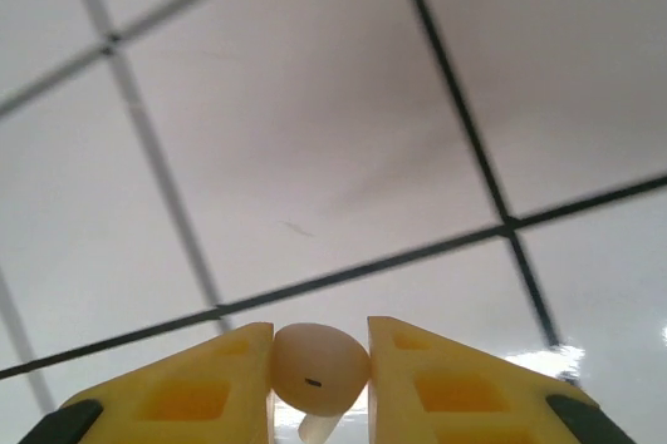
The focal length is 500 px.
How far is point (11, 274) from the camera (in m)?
0.204
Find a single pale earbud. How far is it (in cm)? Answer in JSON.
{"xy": [318, 368], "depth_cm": 8.7}
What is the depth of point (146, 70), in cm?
16.8
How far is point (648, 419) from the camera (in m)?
0.131
